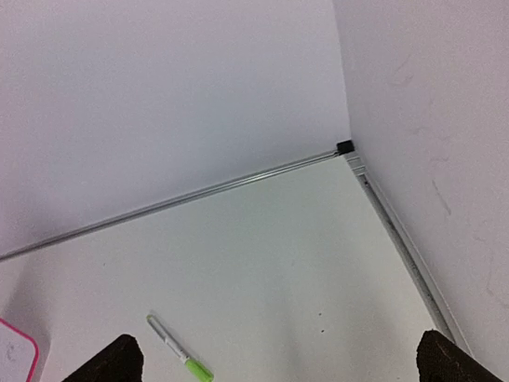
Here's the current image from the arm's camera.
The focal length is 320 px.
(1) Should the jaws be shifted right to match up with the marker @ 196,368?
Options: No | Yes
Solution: No
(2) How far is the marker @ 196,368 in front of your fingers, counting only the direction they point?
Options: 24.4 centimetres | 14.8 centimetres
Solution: 14.8 centimetres
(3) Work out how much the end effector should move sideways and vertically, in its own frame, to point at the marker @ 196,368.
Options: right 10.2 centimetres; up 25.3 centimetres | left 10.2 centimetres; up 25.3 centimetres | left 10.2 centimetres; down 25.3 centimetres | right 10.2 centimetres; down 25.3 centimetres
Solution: left 10.2 centimetres; down 25.3 centimetres
